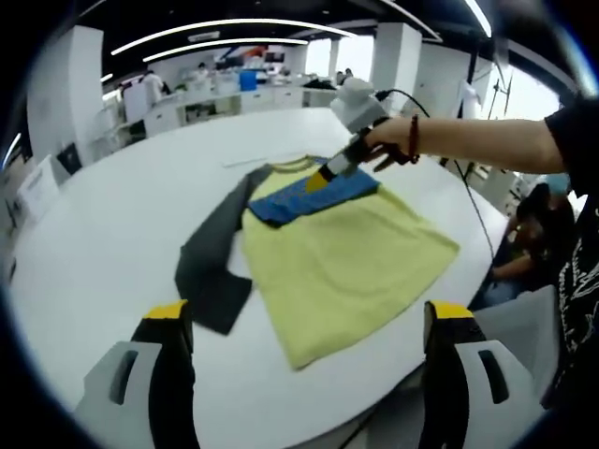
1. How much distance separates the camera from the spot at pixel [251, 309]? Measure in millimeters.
226 millimeters
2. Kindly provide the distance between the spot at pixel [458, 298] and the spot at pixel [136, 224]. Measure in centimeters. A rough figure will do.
63 centimeters
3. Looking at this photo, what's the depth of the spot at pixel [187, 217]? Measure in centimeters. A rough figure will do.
34 centimeters
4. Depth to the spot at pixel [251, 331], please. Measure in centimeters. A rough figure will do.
20 centimeters
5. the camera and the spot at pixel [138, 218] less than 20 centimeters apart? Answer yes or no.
no
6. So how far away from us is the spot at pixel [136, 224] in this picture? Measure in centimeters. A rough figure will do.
31 centimeters
